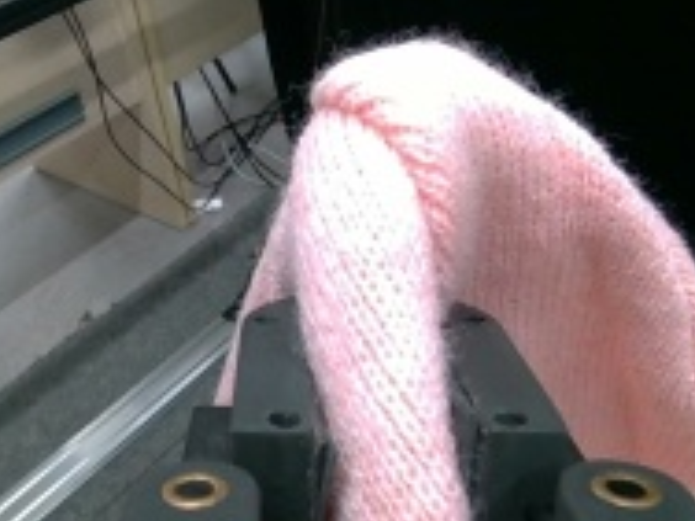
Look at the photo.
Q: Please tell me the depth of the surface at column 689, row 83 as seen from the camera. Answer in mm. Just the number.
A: 1245
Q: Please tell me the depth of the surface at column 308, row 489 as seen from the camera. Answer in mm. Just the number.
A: 78
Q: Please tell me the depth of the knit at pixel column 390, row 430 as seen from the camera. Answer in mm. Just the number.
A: 83
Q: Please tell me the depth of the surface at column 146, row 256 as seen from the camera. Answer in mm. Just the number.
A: 1706
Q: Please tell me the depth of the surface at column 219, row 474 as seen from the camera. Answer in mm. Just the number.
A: 72
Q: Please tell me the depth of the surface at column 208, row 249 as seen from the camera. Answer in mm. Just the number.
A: 1708
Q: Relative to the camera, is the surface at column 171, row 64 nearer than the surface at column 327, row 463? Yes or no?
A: no
